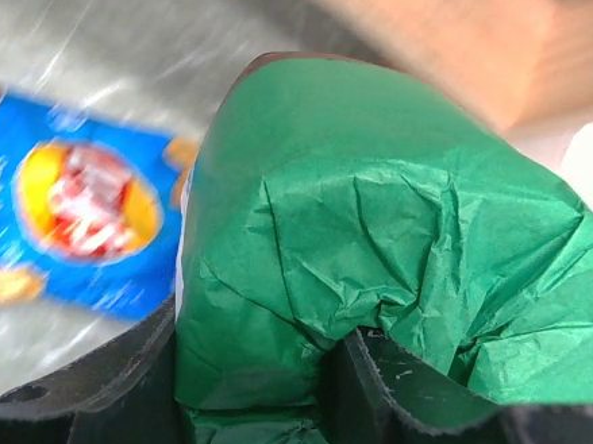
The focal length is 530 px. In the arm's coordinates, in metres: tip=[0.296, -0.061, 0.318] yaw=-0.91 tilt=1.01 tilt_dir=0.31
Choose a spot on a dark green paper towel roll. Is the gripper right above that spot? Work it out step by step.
Dark green paper towel roll: at (353, 204)
Spot straight below the gripper: (269, 301)
Gap right in the image ≈ -0.010 m, ignoring height (the point only appears right of the landing spot because of the viewpoint)
Gap up in the image ≈ 0.022 m
Image right, in the arm's axes = (cos(yaw), sin(yaw)) = (cos(-0.91), sin(-0.91)) = (0.614, -0.790)
Image up, in the arm's axes = (-sin(yaw), cos(yaw)) = (0.790, 0.614)
Move = gap right * image right + gap up * image up = -0.010 * (0.614, -0.790) + 0.022 * (0.790, 0.614) = (0.011, 0.021) m
New position = tip + move = (0.296, -0.061) + (0.011, 0.021) = (0.307, -0.040) m
Distance to move = sqrt(0.011^2 + 0.021^2) = 0.024 m
Lined up (within 0.02 m)? 0.024 >= 0.02, so no
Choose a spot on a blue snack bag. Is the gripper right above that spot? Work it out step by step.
Blue snack bag: at (2, 197)
Spot straight below the gripper: (269, 301)
Gap right in the image ≈ -0.073 m
Gap up in the image ≈ 0.050 m
Image right, in the arm's axes = (cos(yaw), sin(yaw)) = (cos(-0.91), sin(-0.91)) = (0.614, -0.790)
Image up, in the arm's axes = (-sin(yaw), cos(yaw)) = (0.790, 0.614)
Move = gap right * image right + gap up * image up = -0.073 * (0.614, -0.790) + 0.050 * (0.790, 0.614) = (-0.005, 0.088) m
New position = tip + move = (0.296, -0.061) + (-0.005, 0.088) = (0.291, 0.027) m
Distance to move = sqrt((-0.005)^2 + 0.088^2) = 0.088 m
Lined up (within 0.02 m)? 0.088 >= 0.02, so no
